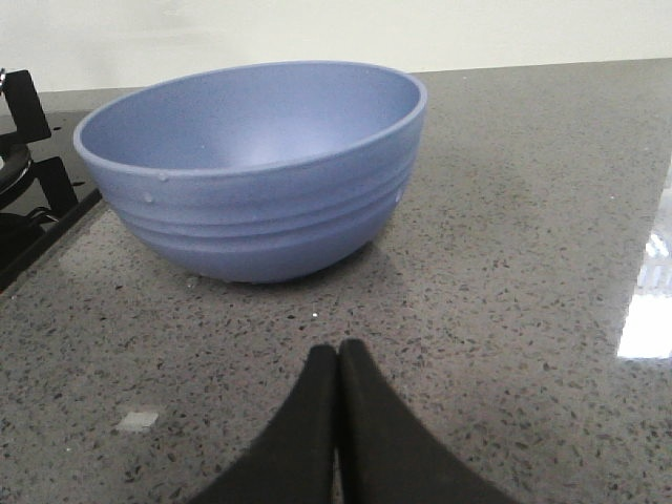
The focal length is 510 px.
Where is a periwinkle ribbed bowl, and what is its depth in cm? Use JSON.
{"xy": [257, 169], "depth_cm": 16.4}
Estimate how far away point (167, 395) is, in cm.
18.4
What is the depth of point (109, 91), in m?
0.558
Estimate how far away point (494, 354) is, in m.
0.190
